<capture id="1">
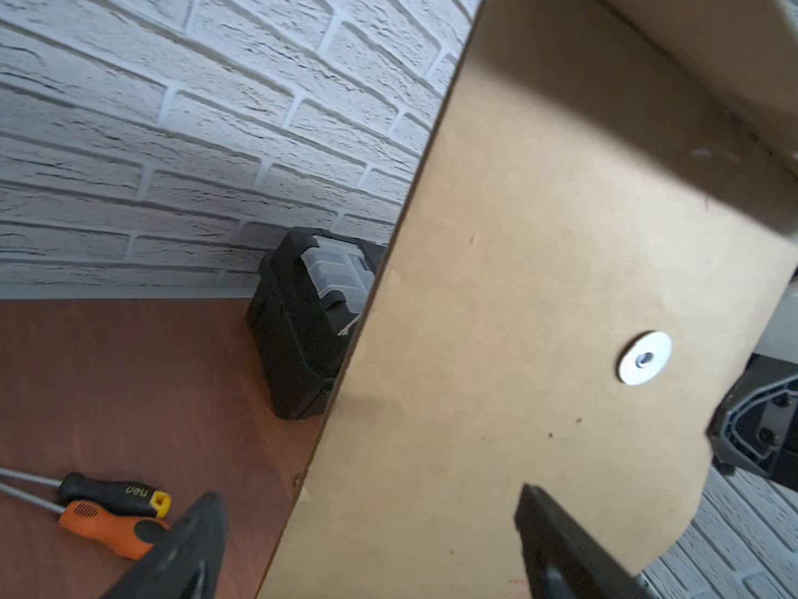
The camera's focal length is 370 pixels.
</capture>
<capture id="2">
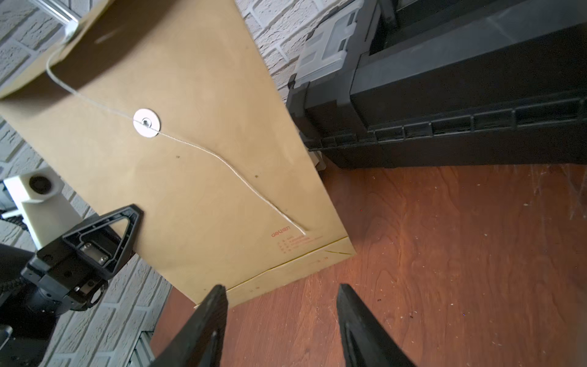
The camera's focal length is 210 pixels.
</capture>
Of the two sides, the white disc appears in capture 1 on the right.
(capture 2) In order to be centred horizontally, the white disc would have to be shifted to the right.
